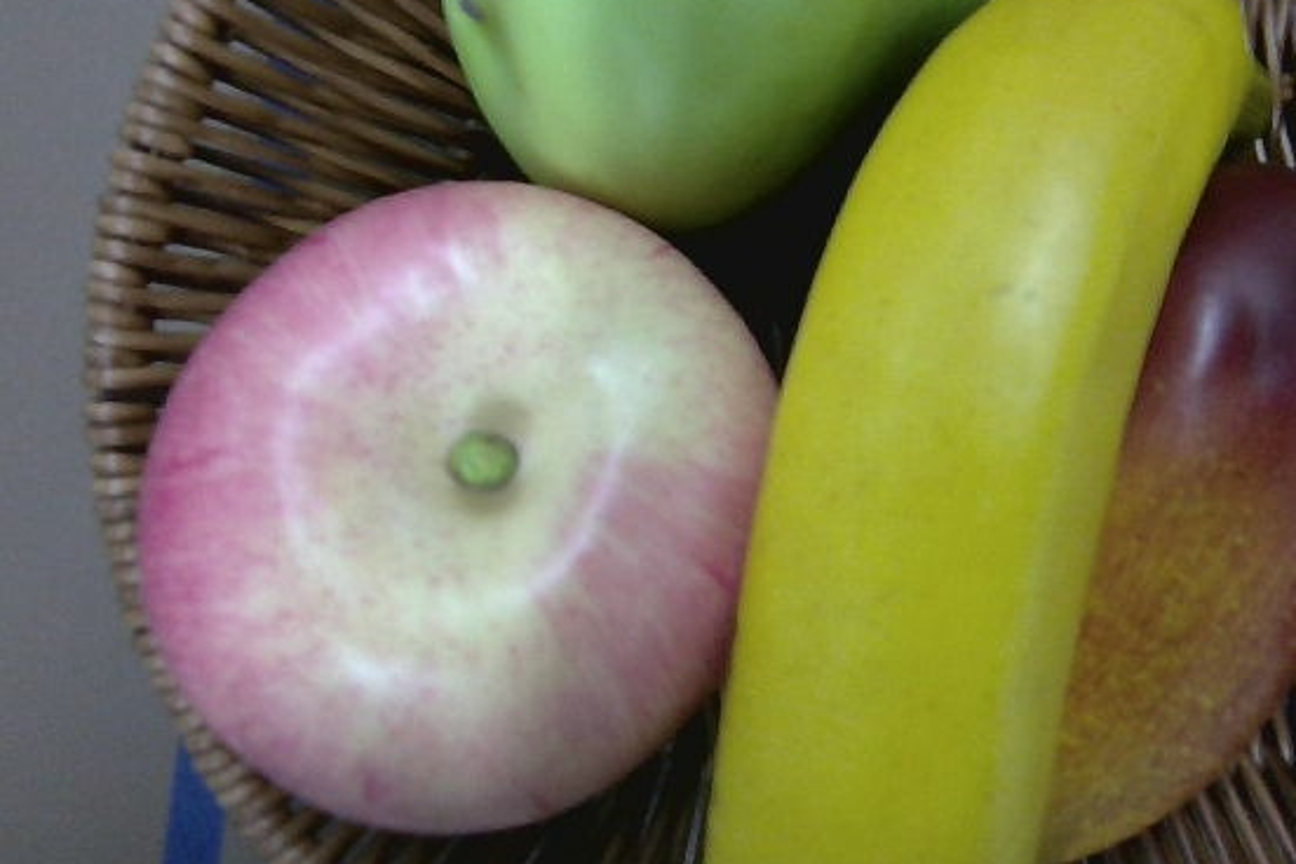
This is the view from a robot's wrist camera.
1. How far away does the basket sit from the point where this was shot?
17.1 cm
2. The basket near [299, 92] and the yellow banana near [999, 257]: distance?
11.6 cm
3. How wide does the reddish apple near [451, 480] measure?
6.9 cm
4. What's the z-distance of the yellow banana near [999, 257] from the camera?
11.8 cm
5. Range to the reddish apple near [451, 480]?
12.0 cm
